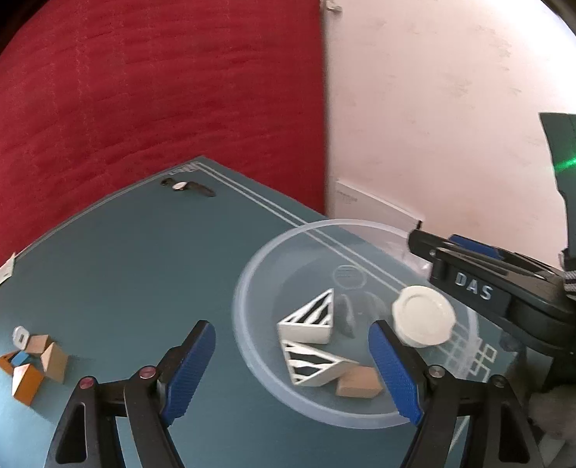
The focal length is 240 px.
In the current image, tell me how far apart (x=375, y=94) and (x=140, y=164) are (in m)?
0.757

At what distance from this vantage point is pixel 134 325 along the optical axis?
20.4cm

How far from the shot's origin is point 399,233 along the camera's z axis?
0.880 feet

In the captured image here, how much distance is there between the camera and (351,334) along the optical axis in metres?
0.198

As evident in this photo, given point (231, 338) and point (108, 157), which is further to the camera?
point (108, 157)

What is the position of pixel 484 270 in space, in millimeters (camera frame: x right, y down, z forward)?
(80, 12, 73)

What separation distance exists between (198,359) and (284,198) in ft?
1.123

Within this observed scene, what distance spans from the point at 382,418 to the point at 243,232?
28.0 centimetres

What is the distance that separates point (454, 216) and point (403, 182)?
0.214 metres

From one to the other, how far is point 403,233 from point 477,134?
0.524m

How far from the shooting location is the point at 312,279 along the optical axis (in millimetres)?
252

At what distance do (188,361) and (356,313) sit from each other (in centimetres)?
17.7

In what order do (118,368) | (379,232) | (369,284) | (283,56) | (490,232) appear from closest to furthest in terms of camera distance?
(118,368), (369,284), (379,232), (490,232), (283,56)

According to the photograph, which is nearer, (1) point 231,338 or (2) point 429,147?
(1) point 231,338

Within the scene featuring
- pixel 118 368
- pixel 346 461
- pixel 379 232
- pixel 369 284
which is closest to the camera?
pixel 346 461

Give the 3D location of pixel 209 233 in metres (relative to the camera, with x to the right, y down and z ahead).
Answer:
(-0.114, -0.003, 0.333)

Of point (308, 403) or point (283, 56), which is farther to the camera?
point (283, 56)

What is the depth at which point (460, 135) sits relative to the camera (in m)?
0.517

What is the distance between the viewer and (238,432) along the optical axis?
5.07 inches

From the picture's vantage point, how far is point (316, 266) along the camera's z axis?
0.269m

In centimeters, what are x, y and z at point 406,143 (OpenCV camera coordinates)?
(38.1, -30.7, 67.9)

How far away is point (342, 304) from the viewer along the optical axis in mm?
224

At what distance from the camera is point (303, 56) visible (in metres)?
0.680
